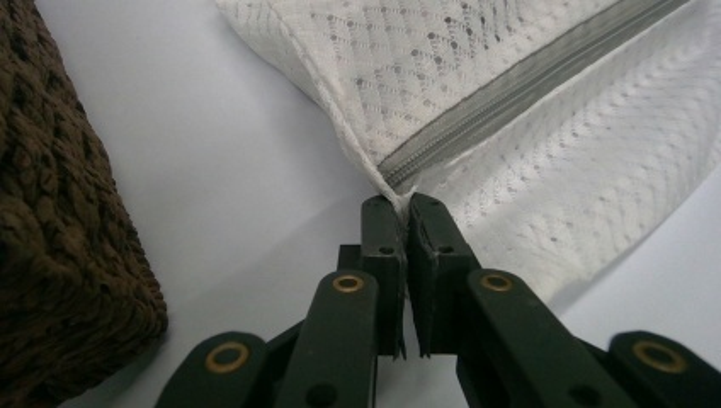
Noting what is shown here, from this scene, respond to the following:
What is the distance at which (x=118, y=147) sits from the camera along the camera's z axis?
12.4 centimetres

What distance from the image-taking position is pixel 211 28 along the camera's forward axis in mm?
155

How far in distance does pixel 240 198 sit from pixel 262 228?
0.013m

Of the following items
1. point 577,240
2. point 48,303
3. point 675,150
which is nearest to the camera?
point 48,303

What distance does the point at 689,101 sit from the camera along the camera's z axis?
0.143 metres

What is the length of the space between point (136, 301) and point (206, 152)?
0.191 feet

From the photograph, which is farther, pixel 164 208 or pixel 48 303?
pixel 164 208

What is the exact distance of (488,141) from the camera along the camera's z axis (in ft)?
0.381

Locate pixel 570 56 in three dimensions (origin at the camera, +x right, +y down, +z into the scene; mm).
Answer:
(74, -52, 129)

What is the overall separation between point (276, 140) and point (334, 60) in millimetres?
37

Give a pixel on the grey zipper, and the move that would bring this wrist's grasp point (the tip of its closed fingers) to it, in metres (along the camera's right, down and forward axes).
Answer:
[519, 94], offset (0.042, -0.044, 0.007)

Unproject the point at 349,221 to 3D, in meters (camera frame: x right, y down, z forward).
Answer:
(-0.004, 0.006, 0.117)

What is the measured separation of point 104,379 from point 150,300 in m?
0.022

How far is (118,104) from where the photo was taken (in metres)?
0.132

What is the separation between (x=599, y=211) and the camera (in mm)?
115

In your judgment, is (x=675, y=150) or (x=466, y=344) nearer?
(x=466, y=344)

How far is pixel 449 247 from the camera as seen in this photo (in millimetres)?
69

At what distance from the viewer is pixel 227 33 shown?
6.08 inches
